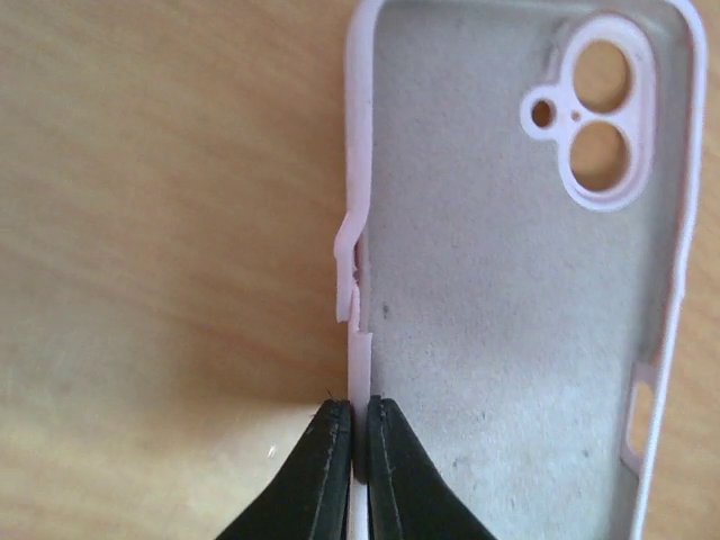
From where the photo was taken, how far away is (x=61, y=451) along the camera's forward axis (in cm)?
9.3

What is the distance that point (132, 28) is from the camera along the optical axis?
79 mm

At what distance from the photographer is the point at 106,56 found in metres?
0.080

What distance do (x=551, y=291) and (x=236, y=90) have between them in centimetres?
8.5

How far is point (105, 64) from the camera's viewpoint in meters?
0.080

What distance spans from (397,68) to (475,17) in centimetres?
2.0

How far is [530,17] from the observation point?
9.2cm

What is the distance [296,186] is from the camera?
9.2 centimetres

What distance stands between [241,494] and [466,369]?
6.2 centimetres

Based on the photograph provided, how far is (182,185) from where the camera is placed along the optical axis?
87mm

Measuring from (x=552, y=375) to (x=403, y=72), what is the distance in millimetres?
82

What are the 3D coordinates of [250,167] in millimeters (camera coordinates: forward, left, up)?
(89, 21, 20)

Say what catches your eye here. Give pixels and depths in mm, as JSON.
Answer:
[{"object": "phone case", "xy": [495, 338], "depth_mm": 106}]

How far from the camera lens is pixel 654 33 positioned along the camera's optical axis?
99mm

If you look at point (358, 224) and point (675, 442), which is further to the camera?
point (675, 442)

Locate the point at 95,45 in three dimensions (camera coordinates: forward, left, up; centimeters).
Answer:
(7.9, 4.7, 4.0)

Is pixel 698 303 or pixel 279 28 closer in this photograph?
pixel 279 28
